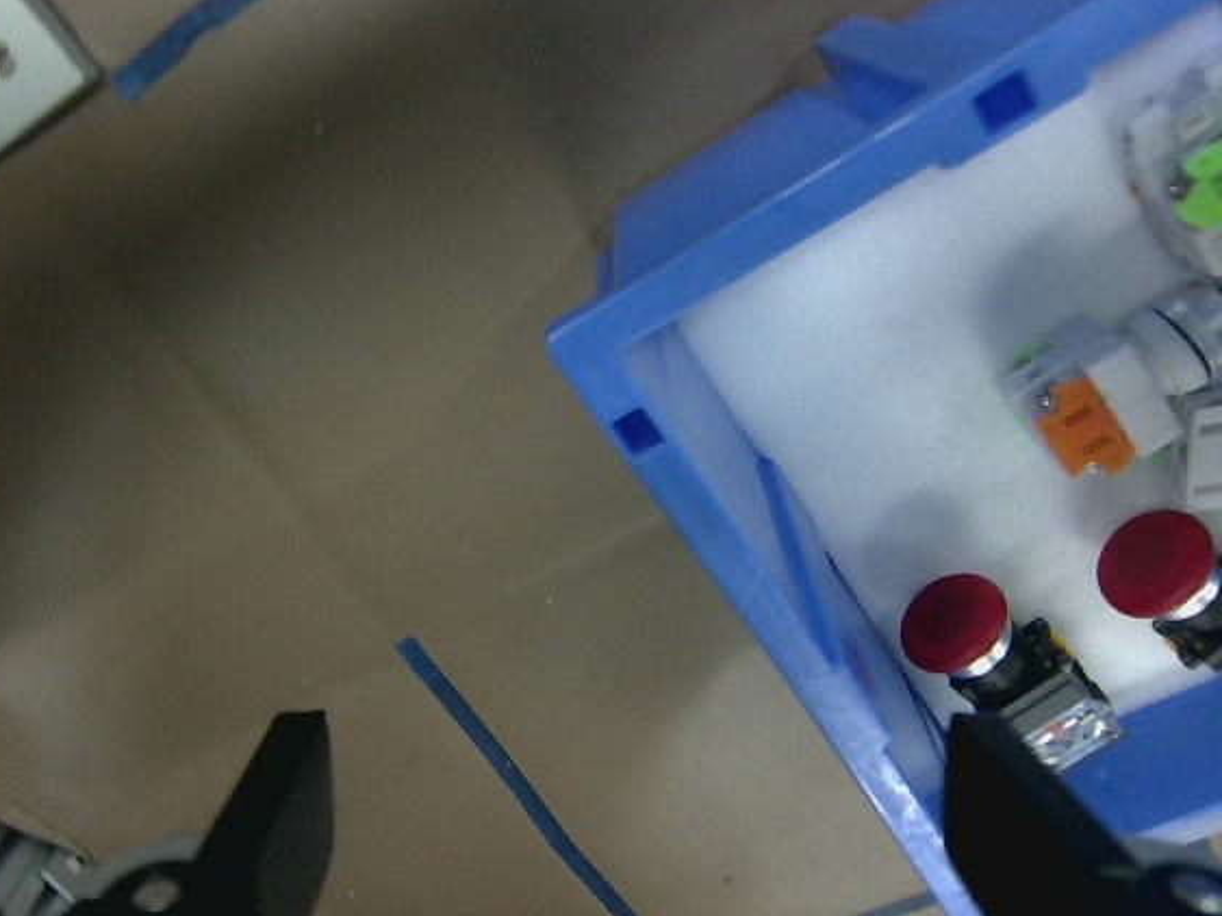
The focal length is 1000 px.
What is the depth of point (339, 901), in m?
0.487
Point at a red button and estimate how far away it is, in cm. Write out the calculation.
Position in the image: (958, 613)
Edges: (914, 662), (993, 583)
Apparent size = sqrt((993 - 914)**2 + (662 - 583)**2) = 112 px
Actual size ~ 3.8 cm
Depth = focal length * actual size / apparent size = 1000 * 3.8 / 112 = 33.9 cm
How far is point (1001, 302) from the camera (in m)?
0.328
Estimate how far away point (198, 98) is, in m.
0.326
